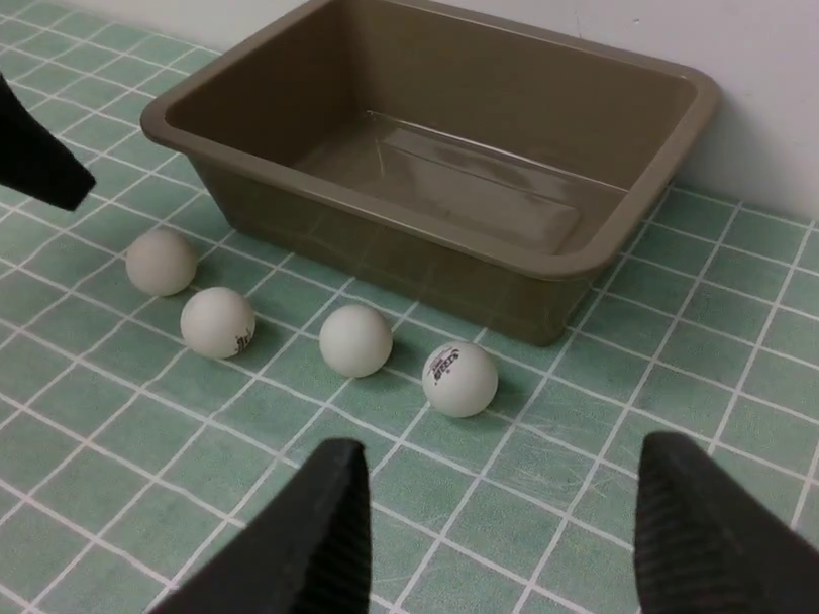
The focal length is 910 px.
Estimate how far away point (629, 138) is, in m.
0.626
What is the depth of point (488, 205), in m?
0.639
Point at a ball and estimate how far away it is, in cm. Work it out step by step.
Location: (459, 373)
Edges: (459, 341), (459, 417)
Apparent size = 417 - 341 = 76 px
True size ~ 4.0 cm
Depth = focal length * true size / apparent size = 910 * 4.0 / 76 = 47.9 cm
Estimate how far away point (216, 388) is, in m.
0.520
